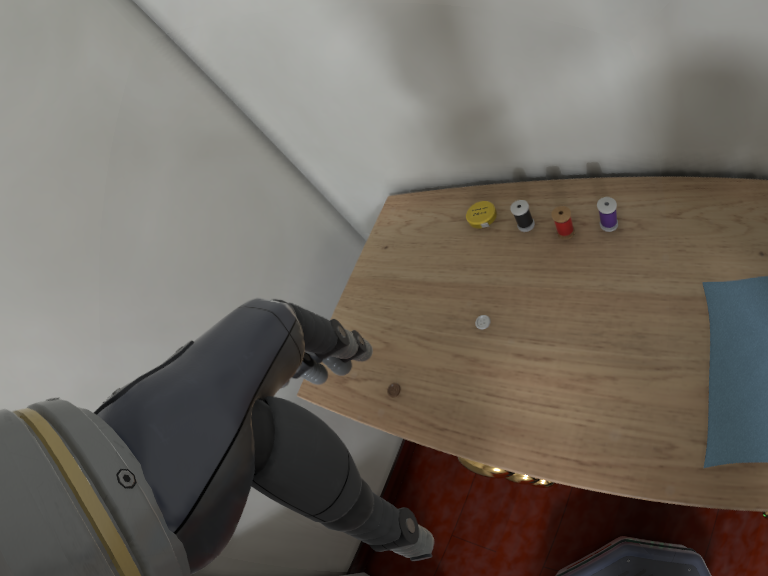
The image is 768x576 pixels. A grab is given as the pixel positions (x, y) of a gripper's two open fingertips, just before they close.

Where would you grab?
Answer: [[464, 226], [502, 207]]

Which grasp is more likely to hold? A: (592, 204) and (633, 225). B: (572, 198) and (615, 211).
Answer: A

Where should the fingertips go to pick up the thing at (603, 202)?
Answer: [[592, 220], [624, 218]]

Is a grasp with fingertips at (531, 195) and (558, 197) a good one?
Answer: No

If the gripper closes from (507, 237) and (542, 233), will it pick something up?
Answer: No

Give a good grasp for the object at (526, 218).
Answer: [[510, 225], [539, 215]]

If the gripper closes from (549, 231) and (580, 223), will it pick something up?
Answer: Yes

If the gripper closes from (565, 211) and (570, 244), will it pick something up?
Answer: Yes

